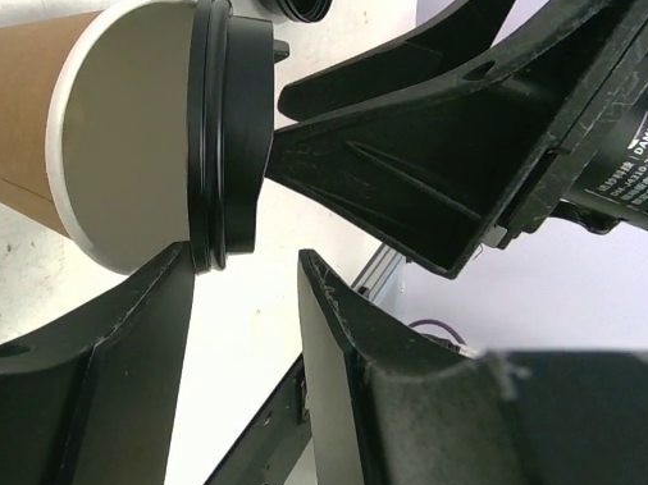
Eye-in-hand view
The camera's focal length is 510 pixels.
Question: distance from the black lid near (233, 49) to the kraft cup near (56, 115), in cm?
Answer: 4.9

